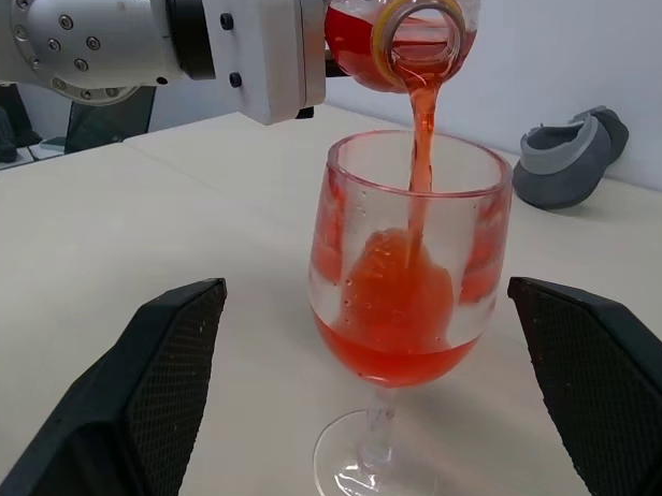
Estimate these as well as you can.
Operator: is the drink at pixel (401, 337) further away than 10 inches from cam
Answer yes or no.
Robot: no
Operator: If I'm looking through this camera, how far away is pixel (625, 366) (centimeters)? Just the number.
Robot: 6.5
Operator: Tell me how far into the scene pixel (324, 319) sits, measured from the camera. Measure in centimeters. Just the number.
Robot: 15.9
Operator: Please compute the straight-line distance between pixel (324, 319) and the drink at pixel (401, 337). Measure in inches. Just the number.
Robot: 1.2
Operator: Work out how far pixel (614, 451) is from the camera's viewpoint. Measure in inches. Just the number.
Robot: 2.6
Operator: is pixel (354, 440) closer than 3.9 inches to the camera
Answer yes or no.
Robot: no
